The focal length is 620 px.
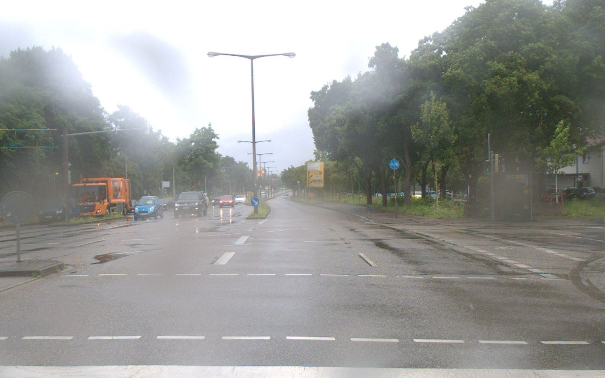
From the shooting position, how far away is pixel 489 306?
9.00 metres

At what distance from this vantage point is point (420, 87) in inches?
1704

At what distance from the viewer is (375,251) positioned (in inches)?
621

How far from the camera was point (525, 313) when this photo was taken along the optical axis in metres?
8.32

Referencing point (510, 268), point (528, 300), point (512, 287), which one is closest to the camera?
point (528, 300)

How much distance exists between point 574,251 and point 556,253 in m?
0.61

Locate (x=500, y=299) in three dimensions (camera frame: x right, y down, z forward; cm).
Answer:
(300, 160, 934)

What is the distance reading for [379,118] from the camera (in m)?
44.5

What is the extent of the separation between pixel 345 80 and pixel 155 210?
2745 centimetres

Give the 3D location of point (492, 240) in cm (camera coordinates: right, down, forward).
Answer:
(596, 153, 1941)

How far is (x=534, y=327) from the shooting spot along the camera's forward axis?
7418 mm

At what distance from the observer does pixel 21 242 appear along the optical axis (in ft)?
42.2

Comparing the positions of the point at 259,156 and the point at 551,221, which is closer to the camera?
the point at 551,221

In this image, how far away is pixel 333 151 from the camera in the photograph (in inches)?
2699

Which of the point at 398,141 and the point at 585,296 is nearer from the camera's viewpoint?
the point at 585,296

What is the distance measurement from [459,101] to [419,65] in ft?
13.5

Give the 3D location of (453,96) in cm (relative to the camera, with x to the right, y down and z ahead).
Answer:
(1074, -624, 4404)

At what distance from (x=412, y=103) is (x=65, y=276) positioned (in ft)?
116

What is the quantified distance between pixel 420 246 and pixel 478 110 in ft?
95.1

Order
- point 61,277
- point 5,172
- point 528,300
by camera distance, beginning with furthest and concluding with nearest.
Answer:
1. point 5,172
2. point 61,277
3. point 528,300

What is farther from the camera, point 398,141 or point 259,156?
point 398,141

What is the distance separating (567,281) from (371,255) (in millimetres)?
4928

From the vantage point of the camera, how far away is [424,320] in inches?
300
